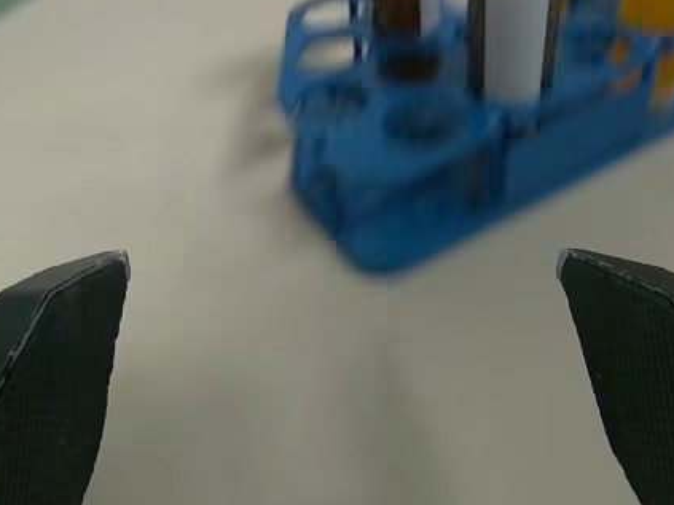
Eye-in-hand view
Given the spot at pixel (x=660, y=445) and the spot at pixel (x=360, y=220), return the one closer to the camera.

The spot at pixel (x=660, y=445)

In this picture, how far from the camera is the spot at pixel (x=488, y=258)?

23cm

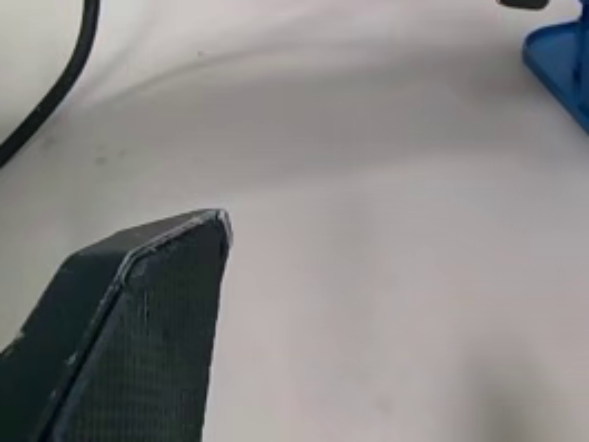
Given the spot at pixel (x=363, y=436) and the spot at pixel (x=481, y=69), return the one closer to the camera.

The spot at pixel (x=363, y=436)

In this picture, how far from the camera is the spot at pixel (x=243, y=165)?

29cm

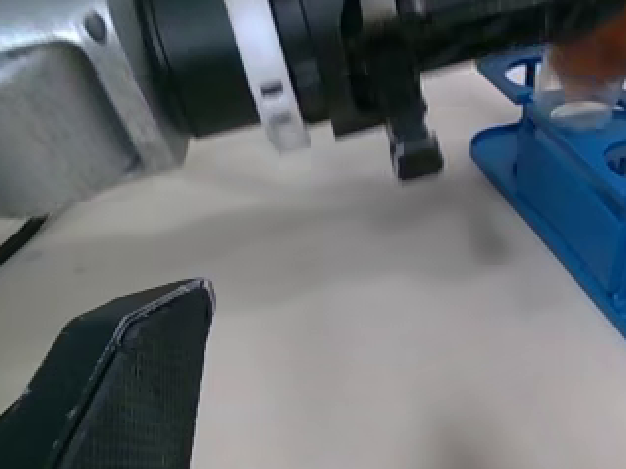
Given the spot at pixel (x=234, y=355) and the spot at pixel (x=413, y=135), return the one closer to the camera.

The spot at pixel (x=413, y=135)

In this picture, how far from the camera is the spot at pixel (x=131, y=129)?

22cm

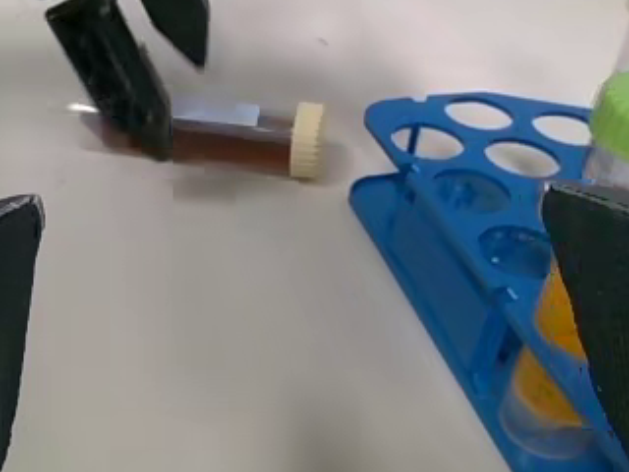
Given the spot at pixel (x=266, y=87) and the spot at pixel (x=250, y=437), return the one closer to the camera.

The spot at pixel (x=250, y=437)

In this picture, how far from the camera is the spot at pixel (x=10, y=272)?

9cm

